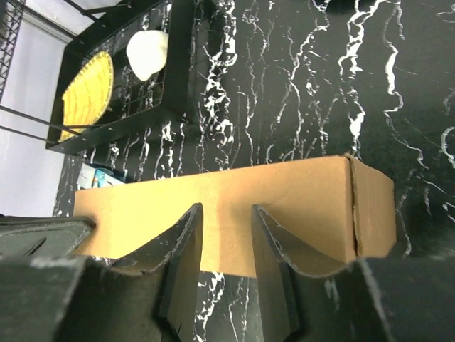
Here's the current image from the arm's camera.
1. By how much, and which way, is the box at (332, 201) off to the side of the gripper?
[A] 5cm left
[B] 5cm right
B
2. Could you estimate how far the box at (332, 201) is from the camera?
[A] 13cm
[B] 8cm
A
